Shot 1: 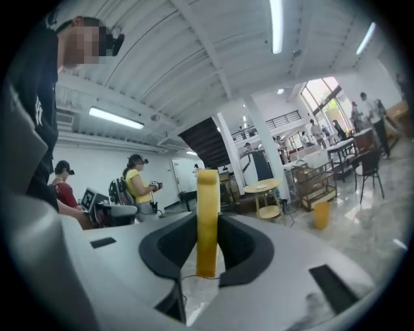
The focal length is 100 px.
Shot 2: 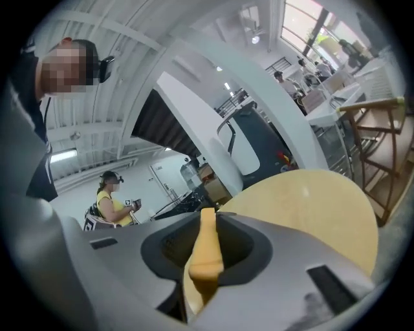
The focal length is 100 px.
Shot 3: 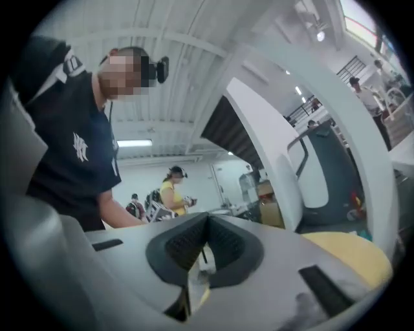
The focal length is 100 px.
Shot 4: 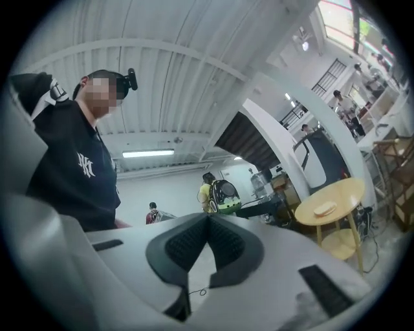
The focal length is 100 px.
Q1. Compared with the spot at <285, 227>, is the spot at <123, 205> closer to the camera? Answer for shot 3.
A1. No

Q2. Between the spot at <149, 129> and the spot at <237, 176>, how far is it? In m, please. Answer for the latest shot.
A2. Approximately 4.05 m

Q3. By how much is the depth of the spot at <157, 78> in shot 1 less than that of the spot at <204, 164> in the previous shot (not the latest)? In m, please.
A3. 2.72 m

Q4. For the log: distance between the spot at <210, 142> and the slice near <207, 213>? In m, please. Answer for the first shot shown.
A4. Approximately 3.56 m

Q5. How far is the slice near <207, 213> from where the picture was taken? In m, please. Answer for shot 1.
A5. Approximately 0.10 m

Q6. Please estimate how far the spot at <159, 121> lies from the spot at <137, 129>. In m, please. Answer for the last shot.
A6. Approximately 0.51 m

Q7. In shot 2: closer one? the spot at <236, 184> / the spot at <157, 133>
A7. The spot at <236, 184>

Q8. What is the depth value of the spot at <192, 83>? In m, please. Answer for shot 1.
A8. Approximately 1.43 m

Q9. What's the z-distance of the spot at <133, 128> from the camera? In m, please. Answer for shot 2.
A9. Approximately 1.82 m

